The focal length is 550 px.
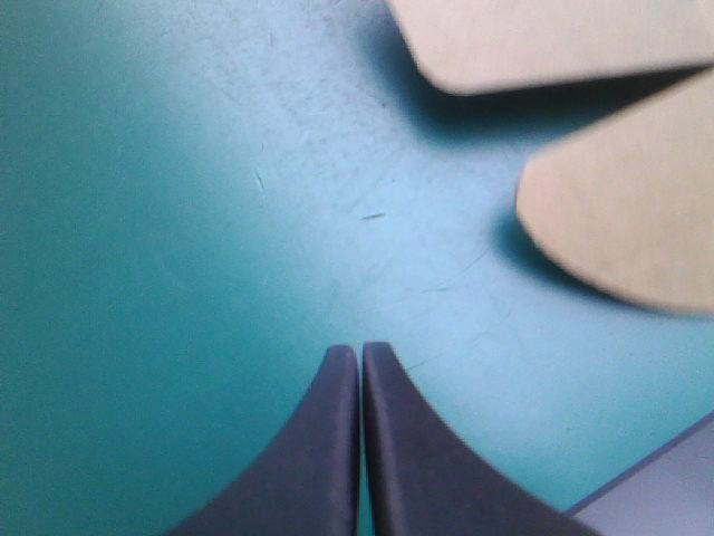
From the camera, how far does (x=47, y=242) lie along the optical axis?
0.235 meters

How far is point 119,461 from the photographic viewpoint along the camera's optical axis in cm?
21.0

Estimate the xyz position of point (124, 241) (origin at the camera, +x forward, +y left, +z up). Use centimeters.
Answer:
(23.2, 9.5, -0.1)

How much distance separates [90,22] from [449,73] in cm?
16.9

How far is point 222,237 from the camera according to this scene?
0.228m

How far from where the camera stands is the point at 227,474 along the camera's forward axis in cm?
20.6

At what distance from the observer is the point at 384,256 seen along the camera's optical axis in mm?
220

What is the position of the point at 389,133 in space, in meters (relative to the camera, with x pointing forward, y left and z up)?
(0.232, -0.016, 0.045)

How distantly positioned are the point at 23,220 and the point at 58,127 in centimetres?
4.4

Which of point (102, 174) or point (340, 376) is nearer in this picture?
point (340, 376)

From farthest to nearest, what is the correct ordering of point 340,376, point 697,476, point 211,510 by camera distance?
point 697,476, point 340,376, point 211,510

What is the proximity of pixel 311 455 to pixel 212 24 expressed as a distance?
0.737 feet

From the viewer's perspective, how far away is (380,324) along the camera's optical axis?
0.214 metres

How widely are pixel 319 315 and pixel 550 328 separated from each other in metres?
0.088

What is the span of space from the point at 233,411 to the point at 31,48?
19.2cm

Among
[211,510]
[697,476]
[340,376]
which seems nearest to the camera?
[211,510]

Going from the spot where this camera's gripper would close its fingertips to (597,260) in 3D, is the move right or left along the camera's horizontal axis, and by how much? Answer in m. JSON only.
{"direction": "right", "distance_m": 0.085}

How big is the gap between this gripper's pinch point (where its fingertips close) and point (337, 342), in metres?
0.095

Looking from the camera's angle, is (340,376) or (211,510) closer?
(211,510)

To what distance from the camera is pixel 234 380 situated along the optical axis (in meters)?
0.214

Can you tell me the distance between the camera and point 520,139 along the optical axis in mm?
227

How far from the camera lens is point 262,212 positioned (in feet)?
0.752

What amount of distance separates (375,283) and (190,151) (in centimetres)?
9.9

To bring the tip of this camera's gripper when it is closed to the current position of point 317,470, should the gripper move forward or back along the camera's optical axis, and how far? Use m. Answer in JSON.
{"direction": "back", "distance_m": 0.048}

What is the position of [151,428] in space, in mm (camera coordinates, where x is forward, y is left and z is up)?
(212, 77, -72)

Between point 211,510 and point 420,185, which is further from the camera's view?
point 420,185

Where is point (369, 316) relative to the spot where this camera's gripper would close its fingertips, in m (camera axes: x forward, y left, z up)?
(0.095, -0.005, 0.002)
